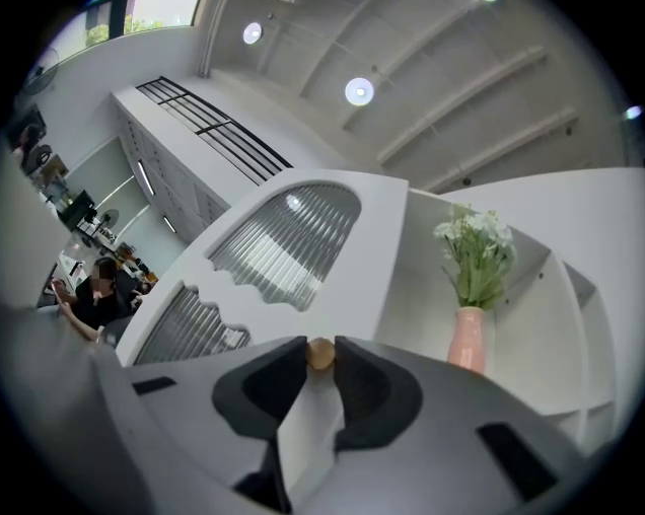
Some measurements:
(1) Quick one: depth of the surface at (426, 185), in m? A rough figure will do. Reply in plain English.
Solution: From the viewpoint of this photo, the surface at (426, 185) is 3.8 m away.
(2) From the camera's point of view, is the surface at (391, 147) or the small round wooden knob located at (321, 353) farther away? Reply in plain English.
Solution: Depth comparison of the small round wooden knob located at (321, 353) and the surface at (391, 147): the farther is the surface at (391, 147).
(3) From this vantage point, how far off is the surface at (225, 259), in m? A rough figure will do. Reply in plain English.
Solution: From the viewpoint of this photo, the surface at (225, 259) is 0.2 m away.
